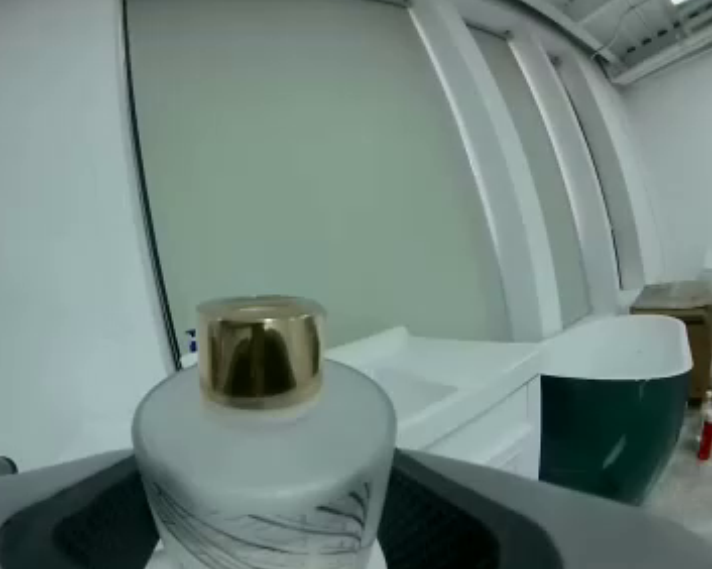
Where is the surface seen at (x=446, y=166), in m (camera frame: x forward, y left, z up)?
(1.470, -0.451, 0.562)

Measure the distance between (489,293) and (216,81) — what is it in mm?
1506

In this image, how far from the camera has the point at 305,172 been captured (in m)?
1.098

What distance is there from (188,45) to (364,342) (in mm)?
1333

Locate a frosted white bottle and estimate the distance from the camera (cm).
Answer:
(265, 485), 4.7 cm

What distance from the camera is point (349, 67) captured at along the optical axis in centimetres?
128.2

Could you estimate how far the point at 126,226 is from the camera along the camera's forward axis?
0.649m

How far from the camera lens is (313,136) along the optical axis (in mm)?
1135

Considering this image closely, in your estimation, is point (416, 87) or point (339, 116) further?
point (416, 87)

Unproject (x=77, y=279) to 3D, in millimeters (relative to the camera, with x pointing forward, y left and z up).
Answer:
(571, 705, 23)

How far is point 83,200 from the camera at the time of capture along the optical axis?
0.594 metres

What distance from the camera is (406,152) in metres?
1.354

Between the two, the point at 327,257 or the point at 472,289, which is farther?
the point at 472,289

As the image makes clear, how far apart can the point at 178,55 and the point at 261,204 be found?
2.384ft

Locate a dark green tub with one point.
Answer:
(618,396)

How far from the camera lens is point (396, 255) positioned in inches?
49.12

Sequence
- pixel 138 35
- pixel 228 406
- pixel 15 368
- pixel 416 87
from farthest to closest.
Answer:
pixel 416 87, pixel 138 35, pixel 15 368, pixel 228 406

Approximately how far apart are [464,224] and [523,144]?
0.827 m

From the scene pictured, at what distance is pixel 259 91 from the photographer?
104.8 centimetres
